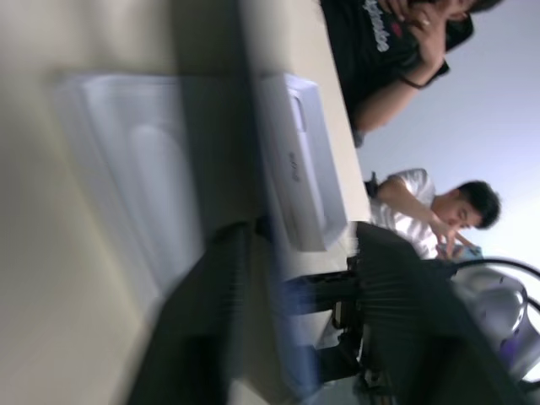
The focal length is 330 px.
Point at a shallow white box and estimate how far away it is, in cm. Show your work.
Pixel: (299, 156)
Edge pixels: (281, 75), (320, 251)
Apparent size = √((320 − 281)² + (251 − 75)²) = 180 px
True size ≈ 17.1 cm
Distance = focal length × true size / apparent size = 330 × 17.1 / 180 = 31.4 cm
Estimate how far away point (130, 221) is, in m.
0.155
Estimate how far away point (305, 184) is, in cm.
31.7
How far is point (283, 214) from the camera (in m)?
0.300
